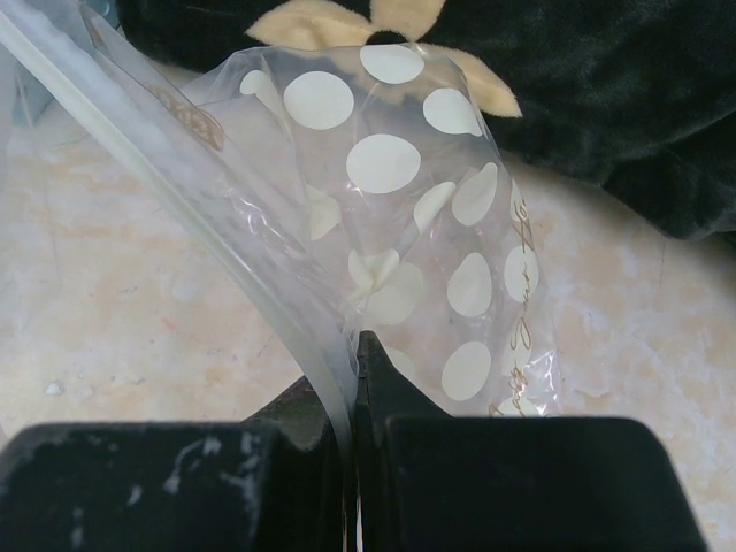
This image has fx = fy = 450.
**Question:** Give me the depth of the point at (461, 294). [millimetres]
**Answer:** roughly 211 mm

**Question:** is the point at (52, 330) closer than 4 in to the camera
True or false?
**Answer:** false

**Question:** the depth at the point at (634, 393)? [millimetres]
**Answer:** roughly 306 mm

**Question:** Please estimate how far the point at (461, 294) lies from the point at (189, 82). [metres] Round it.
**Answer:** roughly 0.22 m

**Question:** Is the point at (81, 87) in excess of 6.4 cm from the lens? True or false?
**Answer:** true

